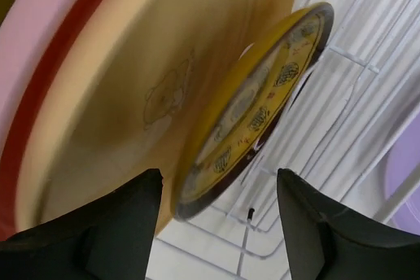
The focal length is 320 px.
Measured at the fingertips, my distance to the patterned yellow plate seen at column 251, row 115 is 7.2 cm.
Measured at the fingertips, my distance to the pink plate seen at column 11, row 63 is 9.3 cm.
